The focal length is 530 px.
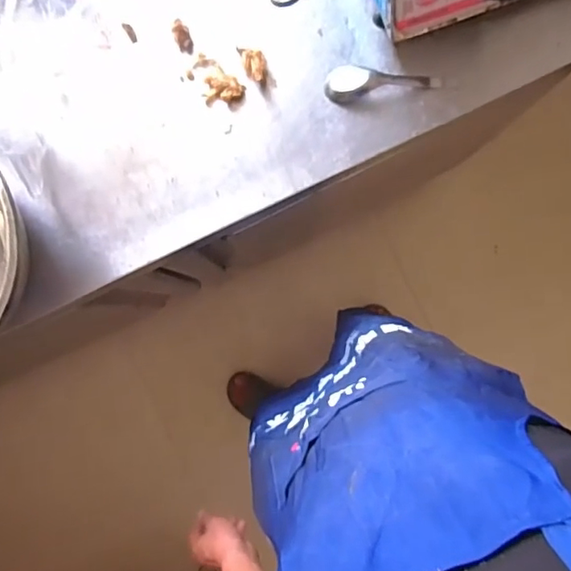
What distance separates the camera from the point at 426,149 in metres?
1.49

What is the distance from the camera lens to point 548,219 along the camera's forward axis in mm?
1510

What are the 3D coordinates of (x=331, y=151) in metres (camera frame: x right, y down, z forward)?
(0.059, -0.174, 0.719)

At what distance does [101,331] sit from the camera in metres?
1.53

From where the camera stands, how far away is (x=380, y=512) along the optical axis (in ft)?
1.14

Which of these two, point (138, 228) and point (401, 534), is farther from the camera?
point (138, 228)

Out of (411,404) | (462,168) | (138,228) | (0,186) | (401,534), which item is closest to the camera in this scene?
(401,534)

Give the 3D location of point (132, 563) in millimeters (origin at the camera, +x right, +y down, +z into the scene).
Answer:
(-492, 891, 1630)

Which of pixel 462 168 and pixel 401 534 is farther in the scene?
pixel 462 168

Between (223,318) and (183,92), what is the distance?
0.97 m

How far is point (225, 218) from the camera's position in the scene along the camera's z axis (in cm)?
72.2

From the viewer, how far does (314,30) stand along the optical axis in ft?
2.38

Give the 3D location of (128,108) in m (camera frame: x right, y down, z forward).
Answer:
(-0.212, -0.234, 0.724)

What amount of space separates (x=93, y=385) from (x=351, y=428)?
126.6 centimetres

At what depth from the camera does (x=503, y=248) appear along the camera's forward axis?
5.076 ft

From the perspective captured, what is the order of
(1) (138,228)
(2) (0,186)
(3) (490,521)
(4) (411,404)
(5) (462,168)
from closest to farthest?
1. (3) (490,521)
2. (4) (411,404)
3. (2) (0,186)
4. (1) (138,228)
5. (5) (462,168)

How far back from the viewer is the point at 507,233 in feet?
5.07

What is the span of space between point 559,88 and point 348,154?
0.96 m

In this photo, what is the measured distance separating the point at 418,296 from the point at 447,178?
0.34 m

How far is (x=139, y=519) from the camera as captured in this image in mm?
1632

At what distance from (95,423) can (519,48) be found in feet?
4.71

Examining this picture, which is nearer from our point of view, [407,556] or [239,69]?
[407,556]

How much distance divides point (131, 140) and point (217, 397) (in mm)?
1075
